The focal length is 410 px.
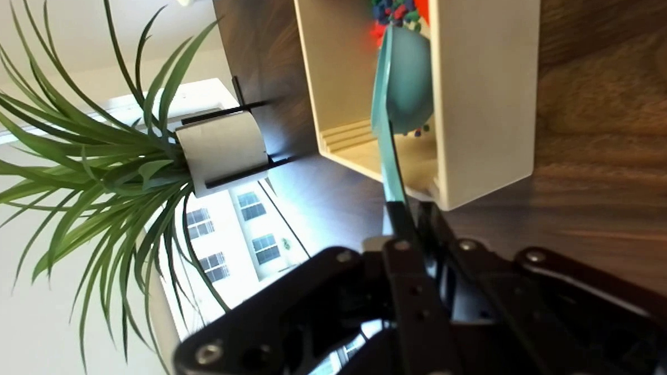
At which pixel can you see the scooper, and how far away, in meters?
[408, 87], 0.209 meters

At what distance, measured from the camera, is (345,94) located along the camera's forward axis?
0.981ft

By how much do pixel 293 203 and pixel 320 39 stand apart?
16.19 inches

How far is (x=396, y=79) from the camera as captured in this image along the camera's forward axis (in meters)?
0.21

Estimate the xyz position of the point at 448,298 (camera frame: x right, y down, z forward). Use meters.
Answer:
(0.037, 0.035, 0.130)

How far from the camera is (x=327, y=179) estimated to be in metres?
0.50

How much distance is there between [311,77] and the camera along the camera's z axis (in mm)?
283

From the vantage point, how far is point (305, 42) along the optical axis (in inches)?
10.80

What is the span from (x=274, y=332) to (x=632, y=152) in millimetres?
174

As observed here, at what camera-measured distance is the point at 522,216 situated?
0.24 metres

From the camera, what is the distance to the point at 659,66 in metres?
0.16

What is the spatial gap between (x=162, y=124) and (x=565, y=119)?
0.36 meters

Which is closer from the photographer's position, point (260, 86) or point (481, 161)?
point (481, 161)

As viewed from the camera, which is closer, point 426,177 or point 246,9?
point 426,177

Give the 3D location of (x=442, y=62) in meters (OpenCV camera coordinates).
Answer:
(0.046, -0.053, 0.172)

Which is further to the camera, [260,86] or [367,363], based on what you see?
[260,86]

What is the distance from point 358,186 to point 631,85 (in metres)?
0.29

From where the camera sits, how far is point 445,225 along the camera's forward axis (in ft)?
0.47
